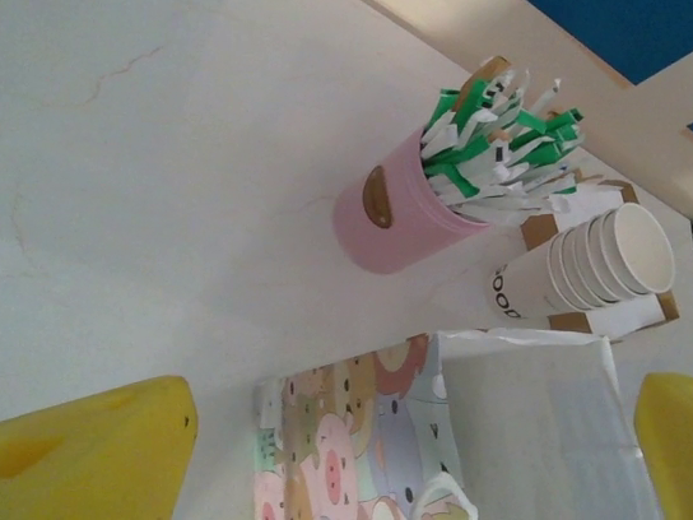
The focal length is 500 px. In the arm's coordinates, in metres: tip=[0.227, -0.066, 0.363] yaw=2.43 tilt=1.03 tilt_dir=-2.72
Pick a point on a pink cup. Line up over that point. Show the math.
Pink cup: at (415, 227)
Spot straight below the gripper: (139, 438)
Gap right in the image: about 0.166 m
Gap up in the image: about 0.163 m
Image right, in the arm's axes = (cos(yaw), sin(yaw)) = (cos(2.43), sin(2.43)) = (-0.757, 0.653)
Image up, in the arm's axes = (-sin(yaw), cos(yaw)) = (-0.653, -0.757)
Move = gap right * image right + gap up * image up = 0.166 * (-0.757, 0.653) + 0.163 * (-0.653, -0.757) = (-0.232, -0.015) m
Goal = tip + move = (0.227, -0.066) + (-0.232, -0.015) = (-0.005, -0.081) m
Distance to move = sqrt((-0.232)^2 + (-0.015)^2) = 0.232 m
Lined up already (within 0.02 m)? 0.232 >= 0.02, so no
